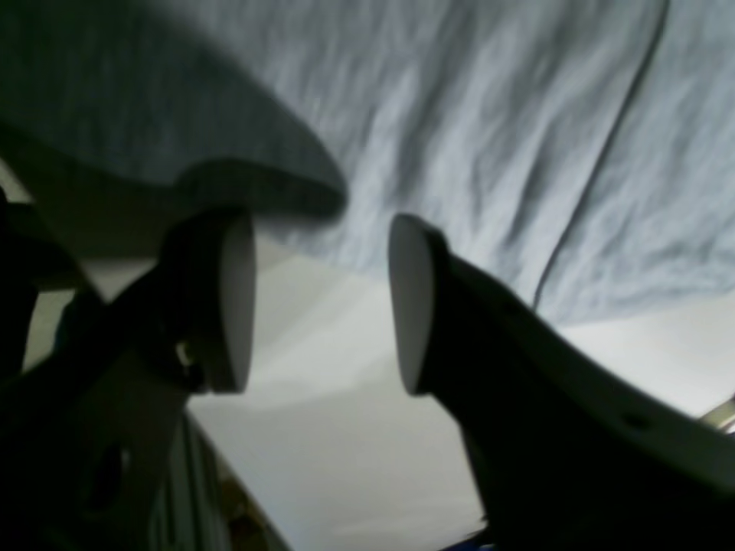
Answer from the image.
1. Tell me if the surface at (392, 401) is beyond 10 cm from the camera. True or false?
true
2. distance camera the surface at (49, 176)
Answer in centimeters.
The camera is 8.1 cm from the surface at (49, 176).
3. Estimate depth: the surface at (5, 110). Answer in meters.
The surface at (5, 110) sits about 0.071 m away.
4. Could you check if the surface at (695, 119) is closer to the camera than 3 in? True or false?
false
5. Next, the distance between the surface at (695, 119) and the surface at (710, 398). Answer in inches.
About 22.6 in, straight-line.
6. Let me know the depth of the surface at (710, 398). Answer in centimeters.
Estimated at 57.9 cm.
